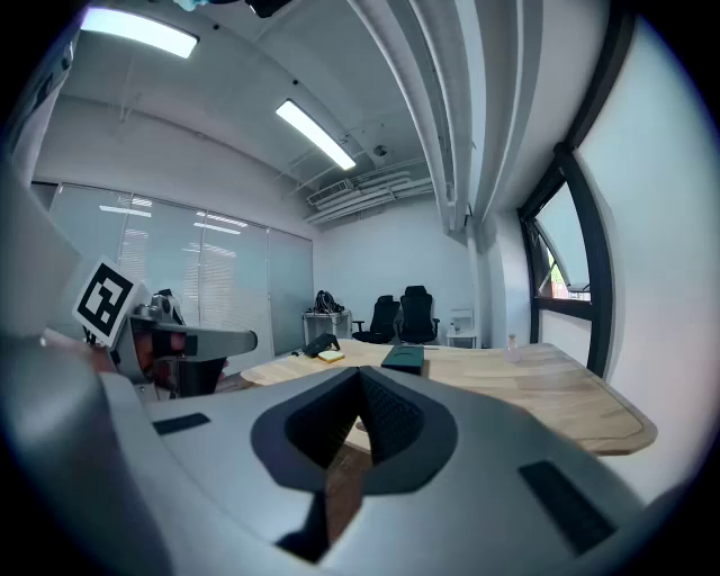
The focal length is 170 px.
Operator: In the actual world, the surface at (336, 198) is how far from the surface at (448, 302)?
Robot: 272 cm.
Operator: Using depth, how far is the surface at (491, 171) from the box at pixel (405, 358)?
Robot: 164 cm.
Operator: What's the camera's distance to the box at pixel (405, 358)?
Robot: 66 cm.
